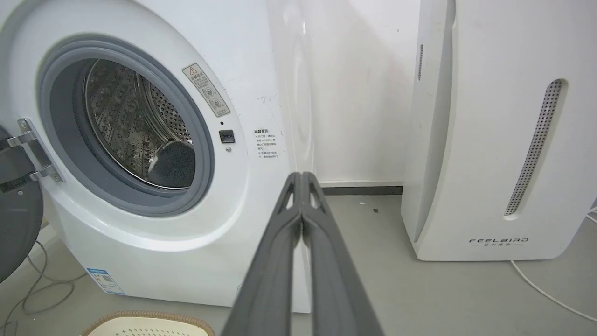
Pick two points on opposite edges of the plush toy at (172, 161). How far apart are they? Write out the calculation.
Physical size ≈ 12.1 cm
Edges: (170, 187), (174, 141)
Apparent size = √((174 - 170)² + (187 - 141)²) = 46 px
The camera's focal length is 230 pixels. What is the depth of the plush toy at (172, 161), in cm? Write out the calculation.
Depth = focal length × physical size / apparent size = 230 × 12.1 / 46 = 60.5 cm
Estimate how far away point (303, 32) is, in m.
0.634
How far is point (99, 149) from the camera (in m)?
0.516
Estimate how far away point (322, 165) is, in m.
0.949
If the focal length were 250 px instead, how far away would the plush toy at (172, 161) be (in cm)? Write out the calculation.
Depth = focal length × physical size / apparent size = 250 × 12.1 / 46 = 65.8 cm
